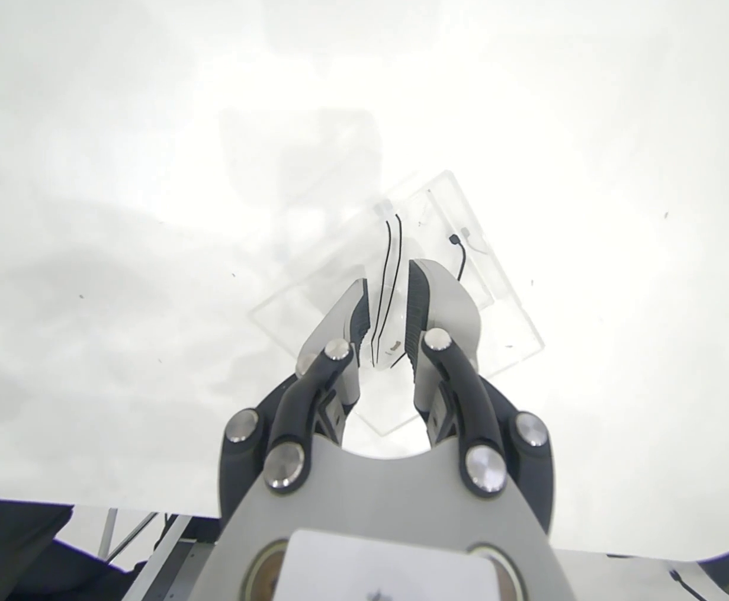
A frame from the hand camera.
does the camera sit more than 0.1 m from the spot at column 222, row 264 Yes.
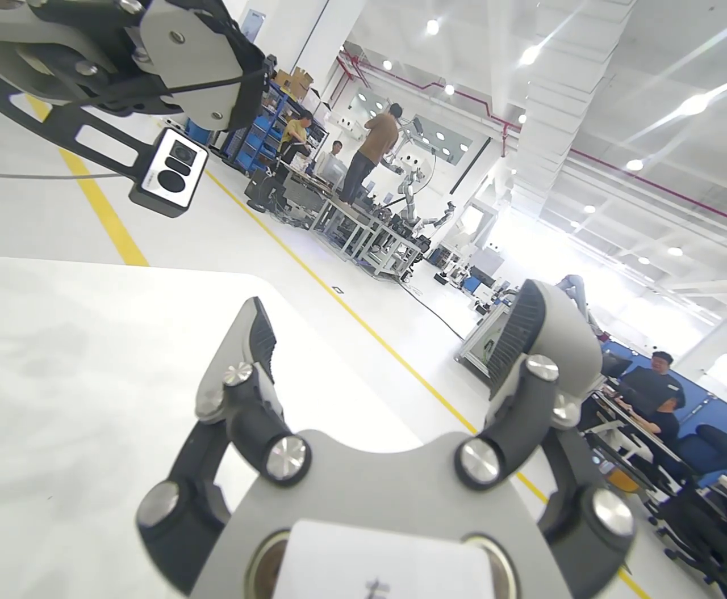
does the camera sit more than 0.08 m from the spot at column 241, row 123 Yes.
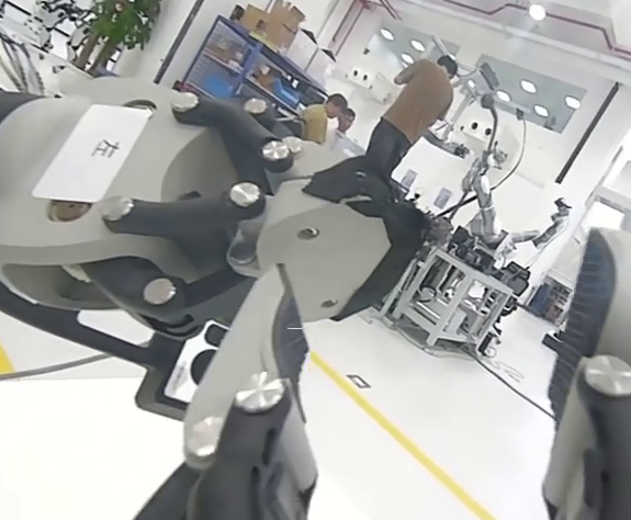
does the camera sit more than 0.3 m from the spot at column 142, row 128 No.
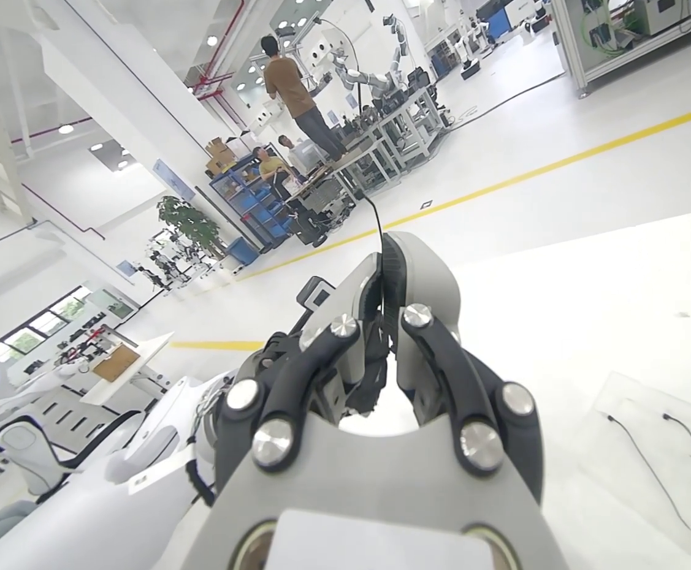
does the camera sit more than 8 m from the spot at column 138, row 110 No.
